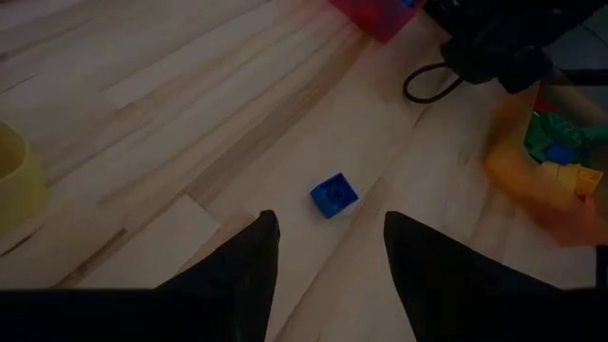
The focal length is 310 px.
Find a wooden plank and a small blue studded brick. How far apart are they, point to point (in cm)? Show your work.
Wooden plank: pixel (144, 264), depth ~ 23.1 cm
Small blue studded brick: pixel (334, 195), depth ~ 29.9 cm
Gap across the image ~ 15.7 cm
Depth gap = 29.9 - 23.1 = 6.8 cm
Straight-line distance = sqrt(gap across the image**2 + depth gap**2) = sqrt(15.7**2 + 6.8**2) = 17.1 cm
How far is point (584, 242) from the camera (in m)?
0.40
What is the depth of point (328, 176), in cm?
32.7
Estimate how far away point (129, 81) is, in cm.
28.7
